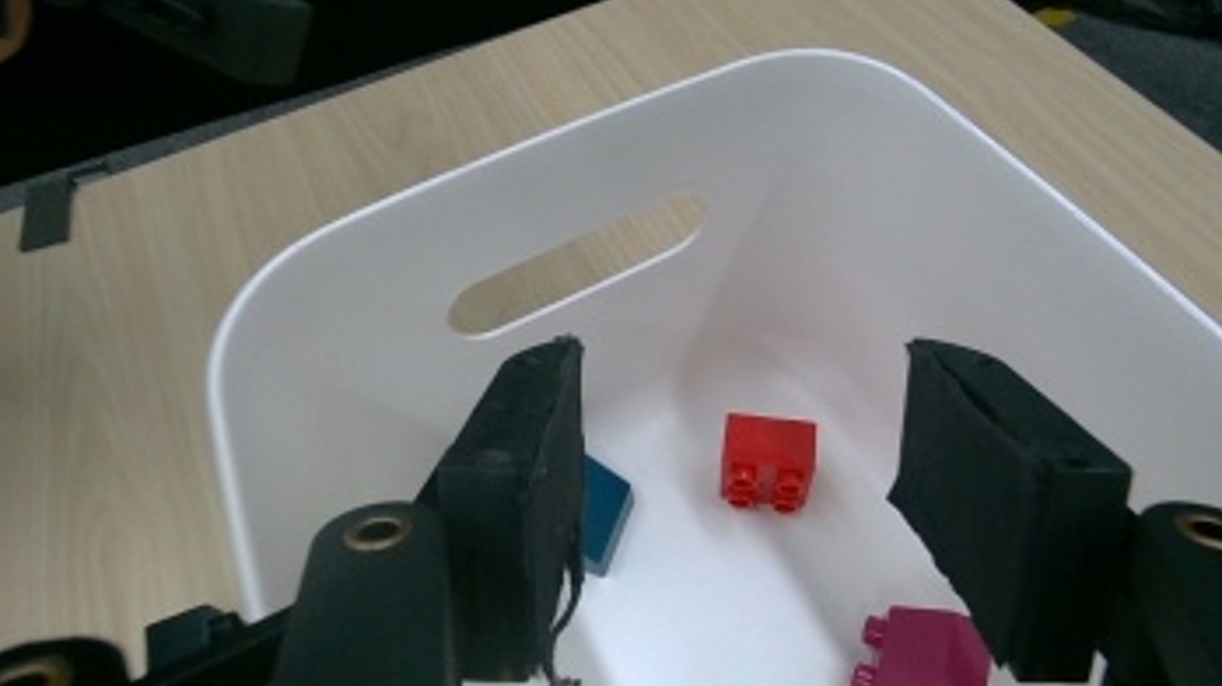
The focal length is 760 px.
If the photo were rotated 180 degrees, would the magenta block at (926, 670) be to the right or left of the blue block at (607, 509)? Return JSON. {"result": "left"}
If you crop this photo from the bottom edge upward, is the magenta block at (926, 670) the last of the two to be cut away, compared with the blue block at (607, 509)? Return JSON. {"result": "no"}
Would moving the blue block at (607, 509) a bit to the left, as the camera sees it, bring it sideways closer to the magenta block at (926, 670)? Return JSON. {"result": "no"}
